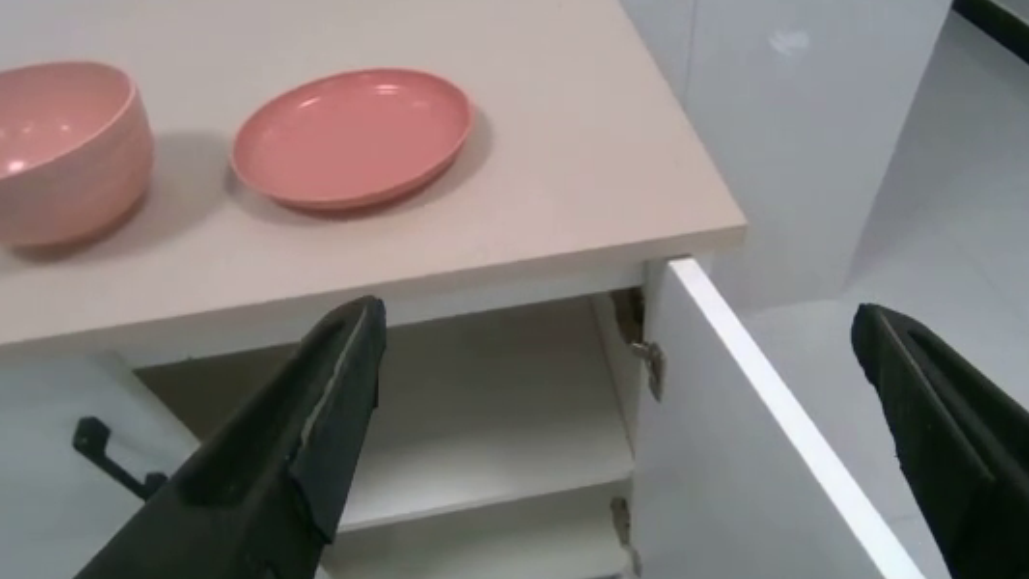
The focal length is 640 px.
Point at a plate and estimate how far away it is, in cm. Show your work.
Location: (358, 136)
Edge pixels: (233, 159), (471, 120)
Size in pixels = √((471 - 233)² + (159 - 120)²) = 241 px
True size ≈ 17.2 cm
Distance = focal length · true size / size in pixels = 640 · 17.2 / 241 = 45.7 cm
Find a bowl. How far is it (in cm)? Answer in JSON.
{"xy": [41, 141], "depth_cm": 44.2}
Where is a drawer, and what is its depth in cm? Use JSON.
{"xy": [555, 473], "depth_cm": 72.7}
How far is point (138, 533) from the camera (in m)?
0.07
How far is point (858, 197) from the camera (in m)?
1.31
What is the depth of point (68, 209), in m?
0.38
